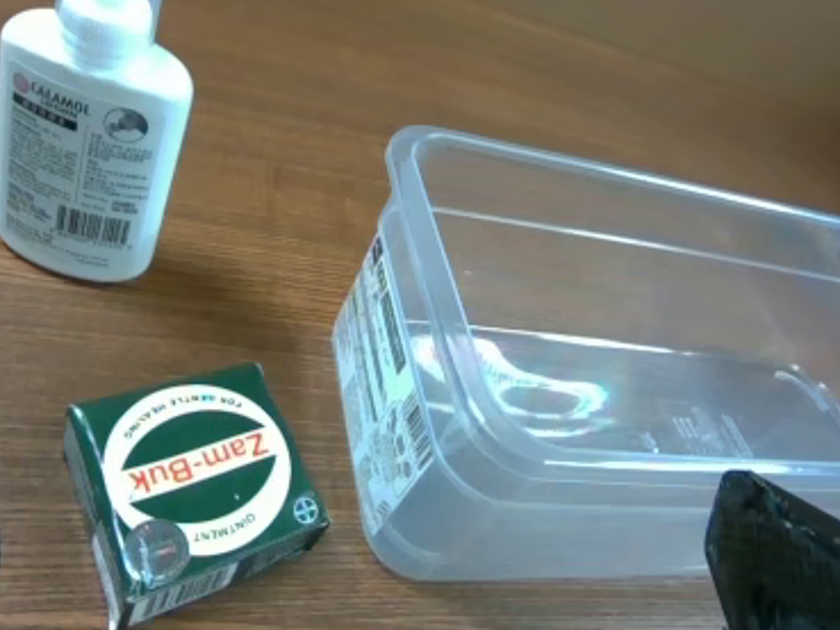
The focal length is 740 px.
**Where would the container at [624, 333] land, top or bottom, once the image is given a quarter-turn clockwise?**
bottom

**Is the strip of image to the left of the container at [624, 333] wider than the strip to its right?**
yes

